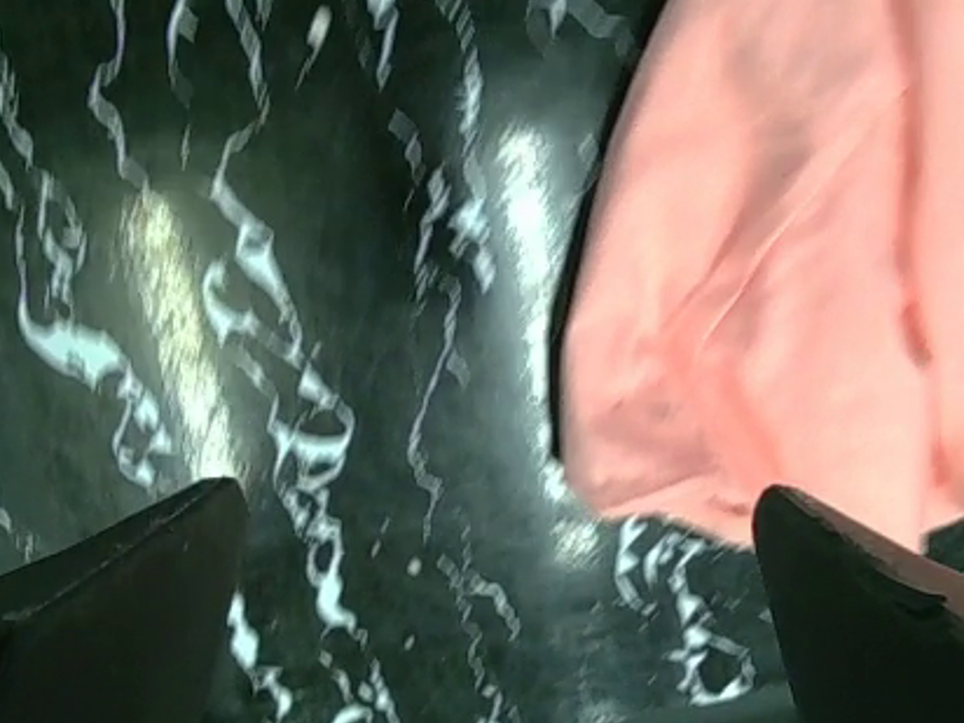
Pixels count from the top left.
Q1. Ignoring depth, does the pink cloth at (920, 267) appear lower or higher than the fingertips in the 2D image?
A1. higher

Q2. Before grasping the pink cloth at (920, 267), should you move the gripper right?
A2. yes

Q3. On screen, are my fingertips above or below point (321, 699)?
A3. above

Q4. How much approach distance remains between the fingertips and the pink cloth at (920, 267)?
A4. around 12.4 cm

